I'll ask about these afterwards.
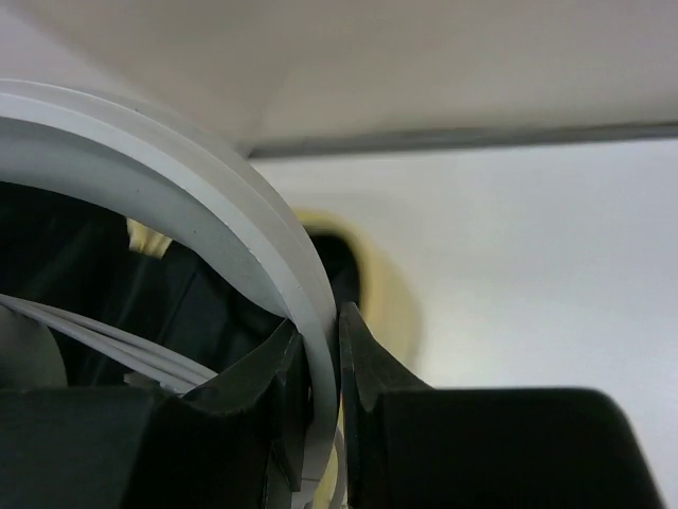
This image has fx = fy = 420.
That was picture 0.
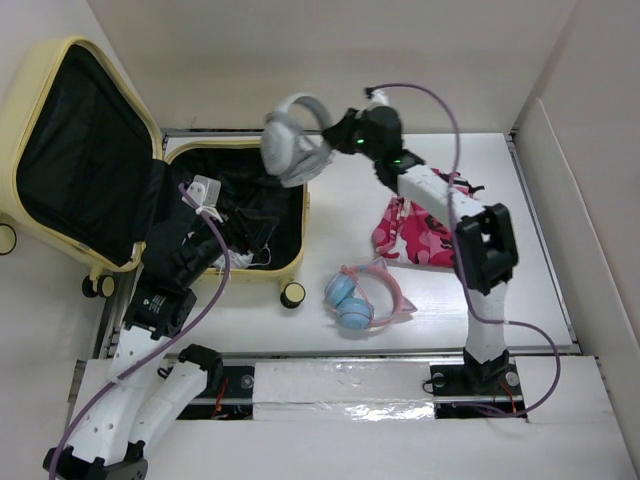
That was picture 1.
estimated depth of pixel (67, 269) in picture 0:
0.514 metres
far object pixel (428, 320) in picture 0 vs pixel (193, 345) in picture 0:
pixel (193, 345) in picture 0
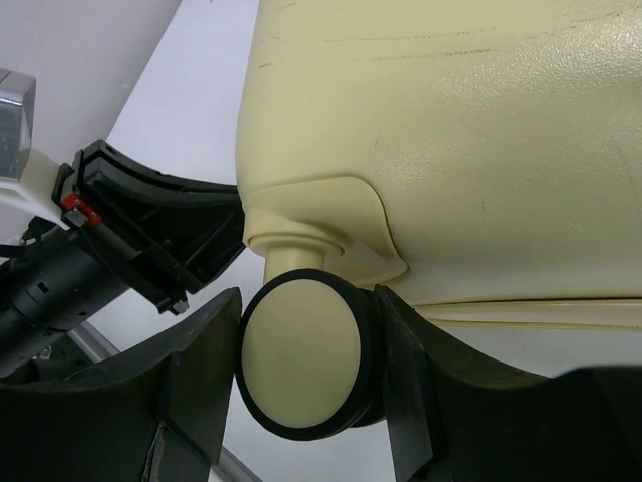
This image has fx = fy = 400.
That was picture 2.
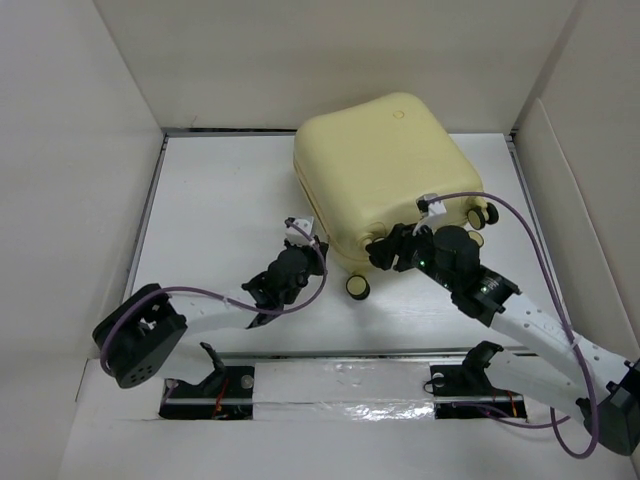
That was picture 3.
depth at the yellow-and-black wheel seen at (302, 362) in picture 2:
0.122 metres
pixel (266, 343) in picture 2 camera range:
0.127 metres
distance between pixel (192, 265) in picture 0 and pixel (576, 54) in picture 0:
0.480 metres
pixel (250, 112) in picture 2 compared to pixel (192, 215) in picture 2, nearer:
pixel (250, 112) in picture 2
